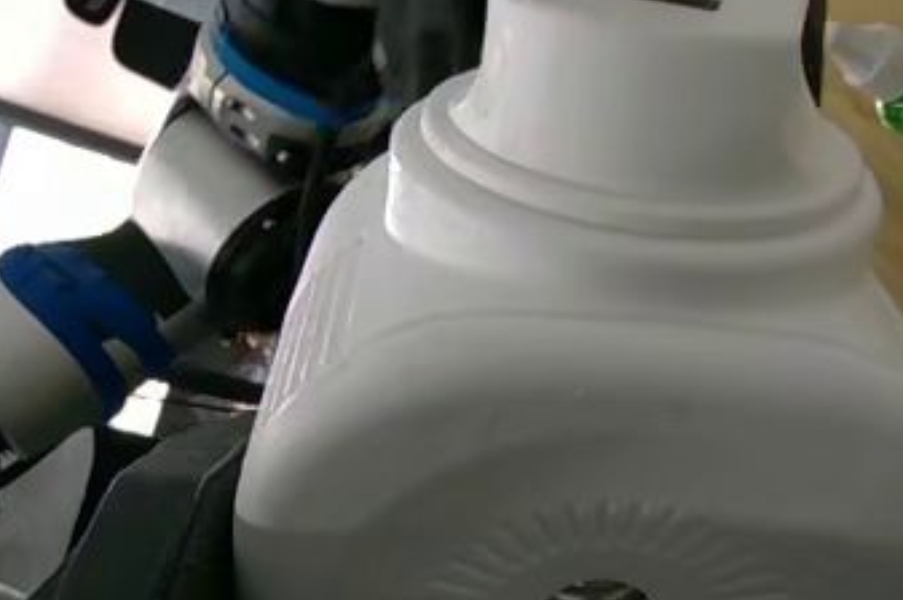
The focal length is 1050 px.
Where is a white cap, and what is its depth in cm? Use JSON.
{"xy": [882, 60], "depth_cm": 42.8}
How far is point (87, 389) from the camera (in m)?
0.33
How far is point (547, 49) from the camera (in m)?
0.07
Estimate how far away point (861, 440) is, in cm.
6.9
